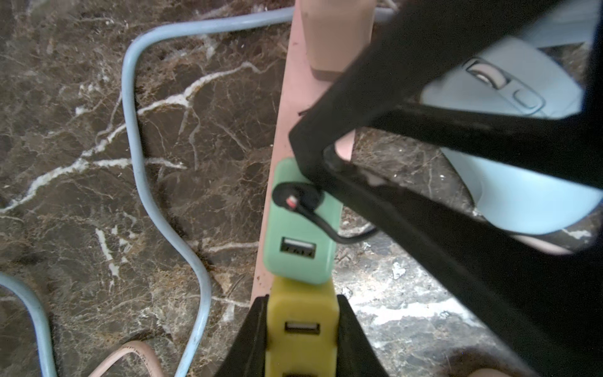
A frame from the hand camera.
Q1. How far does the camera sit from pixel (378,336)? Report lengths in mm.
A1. 144 millimeters

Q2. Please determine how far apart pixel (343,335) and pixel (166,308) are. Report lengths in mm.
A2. 155 millimeters

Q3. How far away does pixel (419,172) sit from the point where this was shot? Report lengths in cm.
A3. 14 centimeters

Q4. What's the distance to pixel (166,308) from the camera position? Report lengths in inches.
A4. 6 inches

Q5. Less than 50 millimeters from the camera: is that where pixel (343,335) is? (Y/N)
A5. N

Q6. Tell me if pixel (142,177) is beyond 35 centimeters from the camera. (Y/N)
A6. N

